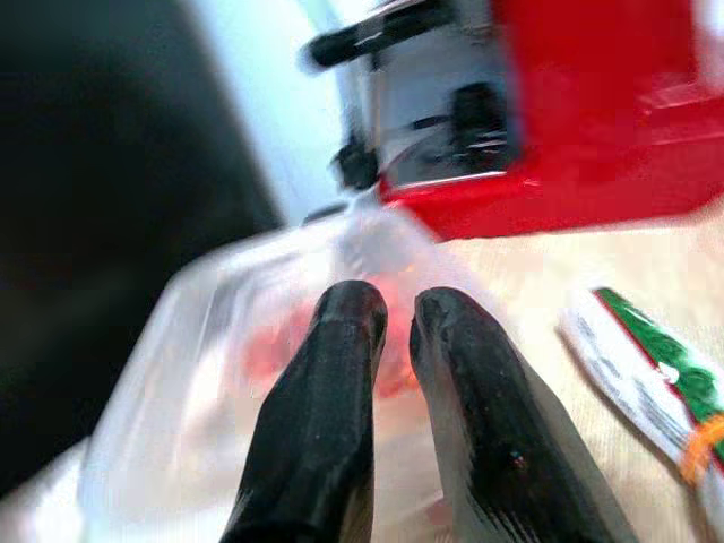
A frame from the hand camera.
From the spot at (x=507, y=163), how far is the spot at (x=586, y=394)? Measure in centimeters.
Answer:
19.6 cm.
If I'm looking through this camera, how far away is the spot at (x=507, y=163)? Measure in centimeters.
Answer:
32.7 cm.
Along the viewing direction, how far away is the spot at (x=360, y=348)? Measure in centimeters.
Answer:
7.0 cm.
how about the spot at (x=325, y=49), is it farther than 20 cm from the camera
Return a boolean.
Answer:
True
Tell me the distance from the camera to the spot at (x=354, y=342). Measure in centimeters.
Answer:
7.2 cm.
